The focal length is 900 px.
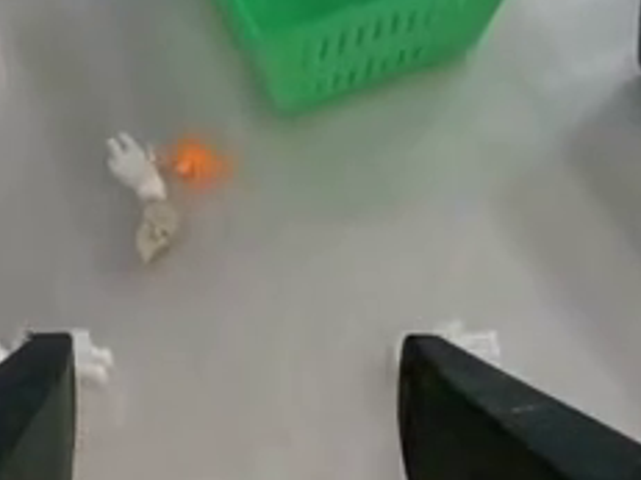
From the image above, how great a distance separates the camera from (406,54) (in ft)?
1.187

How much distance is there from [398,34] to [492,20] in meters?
0.068

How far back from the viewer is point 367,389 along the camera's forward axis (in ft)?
1.009

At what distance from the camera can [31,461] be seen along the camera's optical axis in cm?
7.7

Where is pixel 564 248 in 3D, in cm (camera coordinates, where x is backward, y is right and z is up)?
(-33.8, 8.4, -0.3)

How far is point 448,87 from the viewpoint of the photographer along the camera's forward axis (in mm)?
377

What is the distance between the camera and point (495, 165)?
1.170 feet

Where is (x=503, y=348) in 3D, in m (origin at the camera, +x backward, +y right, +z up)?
(-0.317, 0.060, -0.036)

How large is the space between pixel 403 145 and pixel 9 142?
0.160m

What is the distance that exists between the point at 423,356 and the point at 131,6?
33.6cm

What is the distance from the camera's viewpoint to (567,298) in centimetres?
32.8

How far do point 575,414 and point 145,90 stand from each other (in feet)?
1.027

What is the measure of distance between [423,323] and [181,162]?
112mm

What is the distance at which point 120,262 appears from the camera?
0.332 meters

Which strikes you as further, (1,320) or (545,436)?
(1,320)

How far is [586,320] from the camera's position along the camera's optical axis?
32.3cm

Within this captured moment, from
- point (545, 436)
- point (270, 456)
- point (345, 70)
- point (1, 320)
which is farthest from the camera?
point (345, 70)

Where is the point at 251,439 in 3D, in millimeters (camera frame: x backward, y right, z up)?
(-298, -24, -66)

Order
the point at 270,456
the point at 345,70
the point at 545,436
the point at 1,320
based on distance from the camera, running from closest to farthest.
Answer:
the point at 545,436 → the point at 270,456 → the point at 1,320 → the point at 345,70

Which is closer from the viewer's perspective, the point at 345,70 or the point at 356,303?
the point at 356,303

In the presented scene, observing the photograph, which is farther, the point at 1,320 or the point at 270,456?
the point at 1,320

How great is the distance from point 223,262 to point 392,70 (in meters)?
0.105

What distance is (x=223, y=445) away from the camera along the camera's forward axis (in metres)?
0.296
